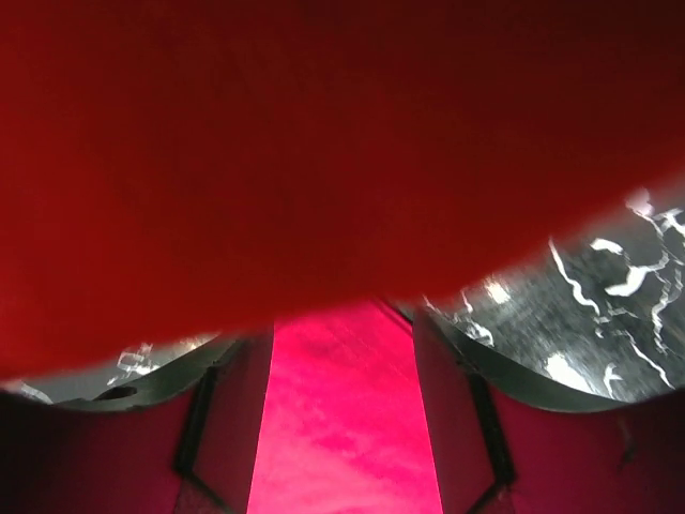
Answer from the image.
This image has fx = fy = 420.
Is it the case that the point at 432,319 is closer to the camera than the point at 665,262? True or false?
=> true
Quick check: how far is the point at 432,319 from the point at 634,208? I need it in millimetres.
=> ~95mm
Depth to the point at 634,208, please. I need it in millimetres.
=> ~155mm
